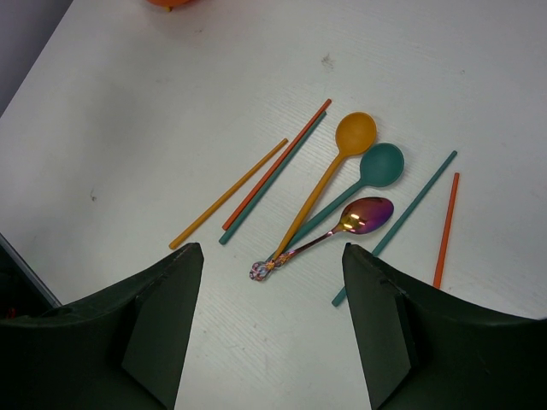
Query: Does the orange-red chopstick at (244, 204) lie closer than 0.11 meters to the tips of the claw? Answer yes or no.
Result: no
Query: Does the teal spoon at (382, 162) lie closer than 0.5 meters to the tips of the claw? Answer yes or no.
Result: yes
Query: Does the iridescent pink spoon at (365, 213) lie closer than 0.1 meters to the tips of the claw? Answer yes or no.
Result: no
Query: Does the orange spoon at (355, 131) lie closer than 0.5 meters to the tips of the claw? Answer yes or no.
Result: yes
